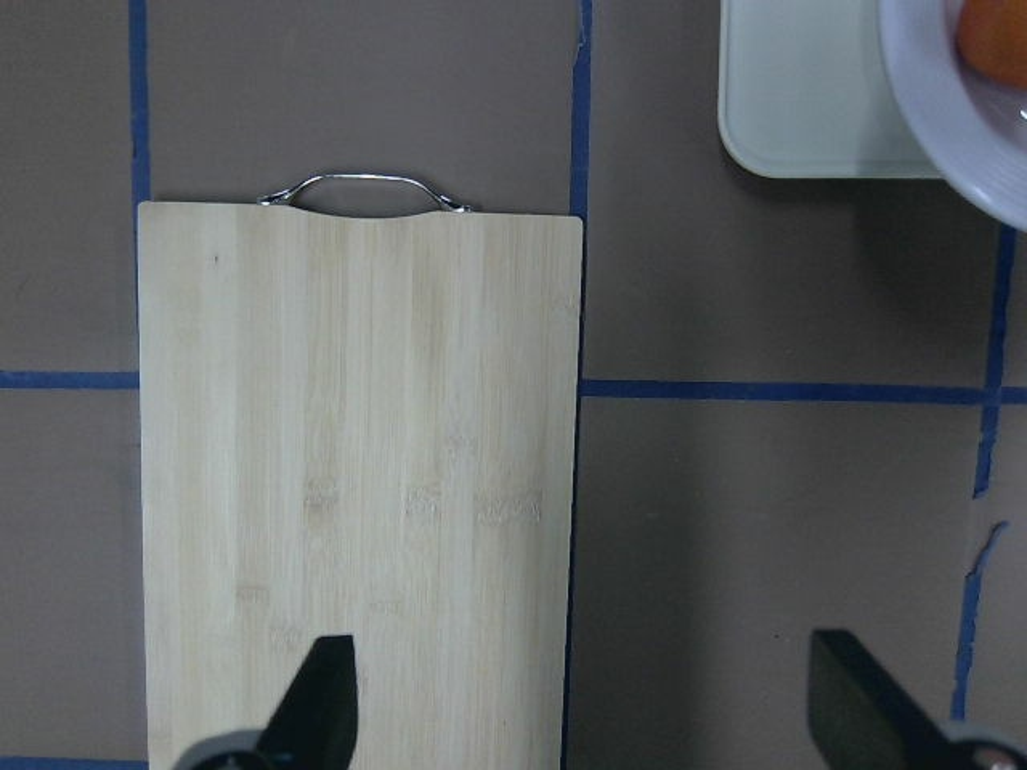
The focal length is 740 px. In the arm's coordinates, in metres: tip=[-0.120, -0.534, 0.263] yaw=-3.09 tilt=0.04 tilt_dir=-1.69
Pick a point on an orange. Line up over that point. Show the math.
Orange: at (992, 24)
Going straight down, the gripper lands at: (540, 458)
Error right in the image ≈ 0.205 m
Error up in the image ≈ 0.205 m
Image right, in the arm's axes = (cos(yaw), sin(yaw)) = (cos(-3.09), sin(-3.09)) = (-0.999, -0.052)
Image up, in the arm's axes = (-sin(yaw), cos(yaw)) = (0.052, -0.999)
Move = error right × image right + error up × image up = 0.205 × (-0.999, -0.052) + 0.205 × (0.052, -0.999) = (-0.194, -0.215) m
New position = tip + move = (-0.120, -0.534) + (-0.194, -0.215) = (-0.314, -0.749) m
Distance to move = √((-0.194)² + (-0.215)²) = 0.290 m
Lined up to begin with (within 0.02 m)? 0.290 ≥ 0.02, so no
